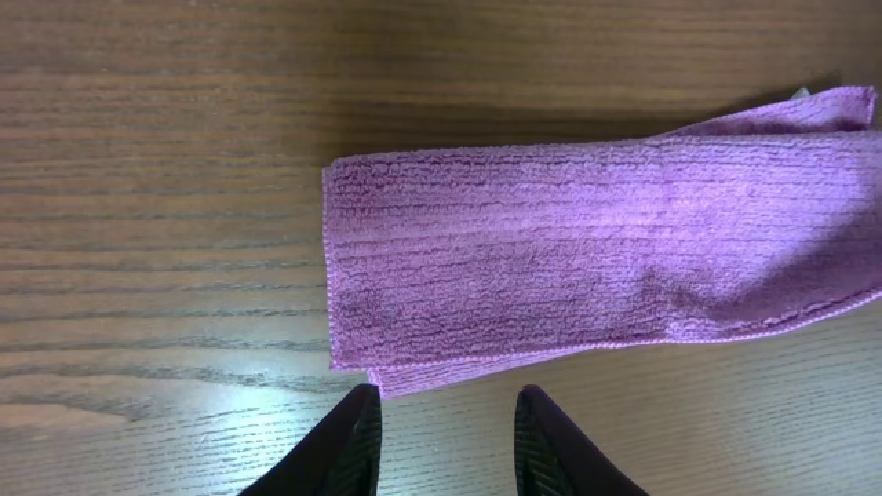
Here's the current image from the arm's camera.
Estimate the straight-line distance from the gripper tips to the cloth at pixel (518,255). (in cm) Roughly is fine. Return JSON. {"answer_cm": 12}
